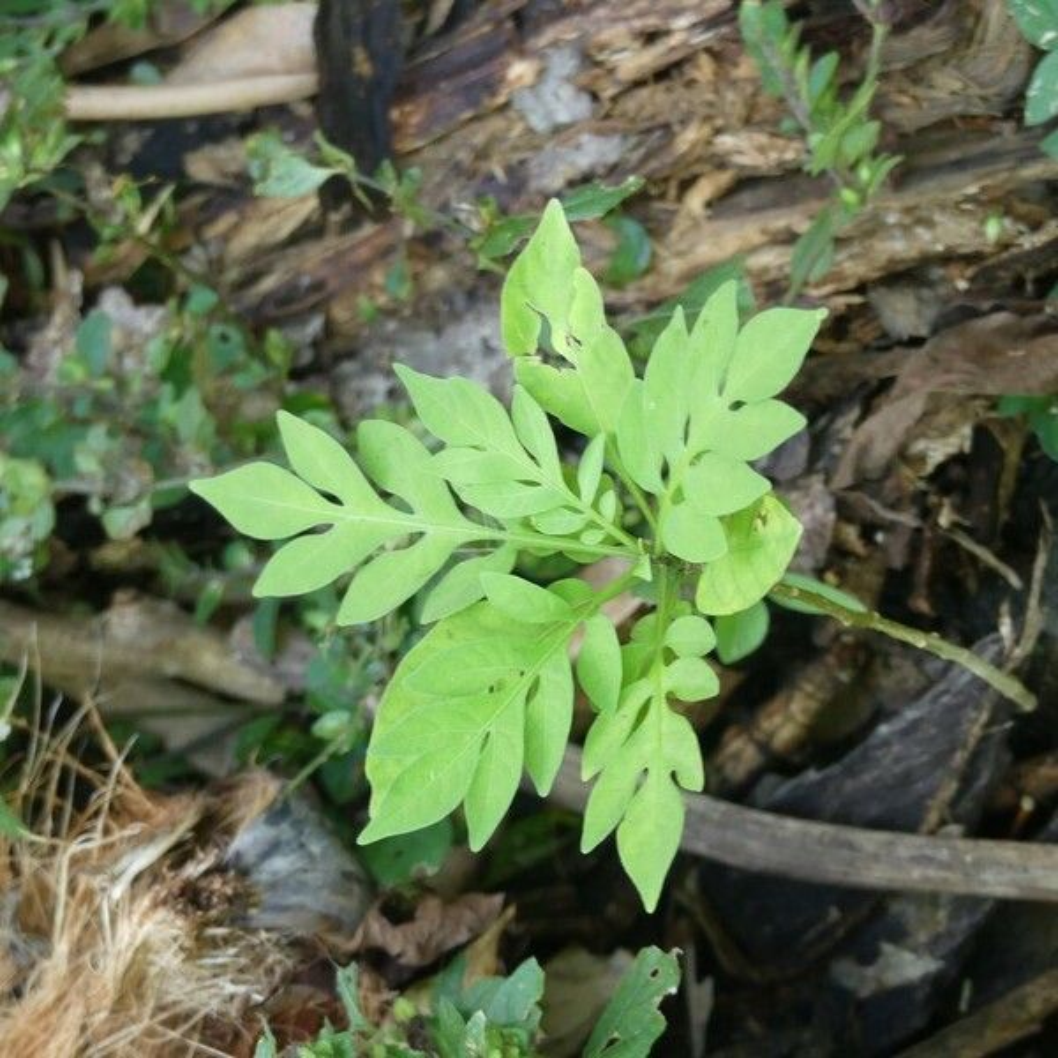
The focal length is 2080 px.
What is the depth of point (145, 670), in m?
0.80
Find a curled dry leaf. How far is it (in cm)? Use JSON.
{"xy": [429, 928], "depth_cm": 70.5}
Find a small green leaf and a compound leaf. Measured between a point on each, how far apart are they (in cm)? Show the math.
Small green leaf: at (466, 718), depth ≈ 53.2 cm
Compound leaf: at (346, 519), depth ≈ 55.9 cm
Offset across the image ≈ 6.1 cm
Depth offset = 55.9 - 53.2 = 2.7 cm
Straight-line distance = √(offset across the image² + depth offset²) = √(6.1² + 2.7²) = 6.7 cm
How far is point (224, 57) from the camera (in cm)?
76.6
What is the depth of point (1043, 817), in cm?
72.0
